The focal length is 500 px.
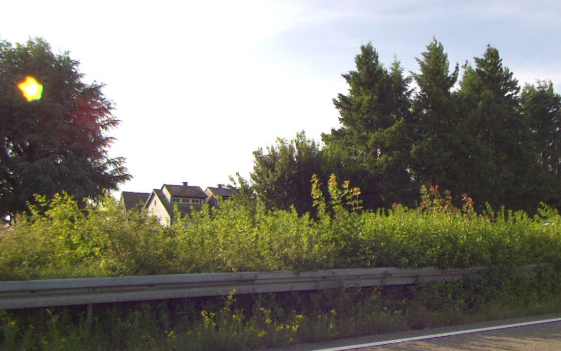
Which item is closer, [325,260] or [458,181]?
[325,260]

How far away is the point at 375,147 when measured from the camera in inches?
1502

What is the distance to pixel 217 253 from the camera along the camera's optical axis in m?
6.77

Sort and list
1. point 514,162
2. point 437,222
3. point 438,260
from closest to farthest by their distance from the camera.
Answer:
point 438,260 < point 437,222 < point 514,162

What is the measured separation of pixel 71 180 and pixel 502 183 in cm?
2893

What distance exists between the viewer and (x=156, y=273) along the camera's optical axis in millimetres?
6231

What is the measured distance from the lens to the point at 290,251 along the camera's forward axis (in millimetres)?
7274

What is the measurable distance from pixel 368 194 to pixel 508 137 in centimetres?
1491

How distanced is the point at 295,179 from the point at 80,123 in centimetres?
1241

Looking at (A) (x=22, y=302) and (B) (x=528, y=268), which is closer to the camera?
(A) (x=22, y=302)

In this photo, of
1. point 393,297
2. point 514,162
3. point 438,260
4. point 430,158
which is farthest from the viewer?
point 514,162

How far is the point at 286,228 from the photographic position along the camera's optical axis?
308 inches

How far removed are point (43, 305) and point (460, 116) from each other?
3928cm

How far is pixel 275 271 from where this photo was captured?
7.08 m

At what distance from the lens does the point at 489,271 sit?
920 centimetres

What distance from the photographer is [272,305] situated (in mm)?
6762

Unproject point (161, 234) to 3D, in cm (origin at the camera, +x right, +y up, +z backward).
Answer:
(-179, -85, -748)

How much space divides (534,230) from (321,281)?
546 centimetres

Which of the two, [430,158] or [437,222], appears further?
[430,158]

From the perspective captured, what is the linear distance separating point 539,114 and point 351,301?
4545cm

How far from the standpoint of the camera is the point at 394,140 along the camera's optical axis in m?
32.6

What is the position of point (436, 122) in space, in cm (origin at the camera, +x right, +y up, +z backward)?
(1233, 398, -4021)

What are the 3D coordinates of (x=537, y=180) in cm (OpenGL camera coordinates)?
(2170, -46, -4233)
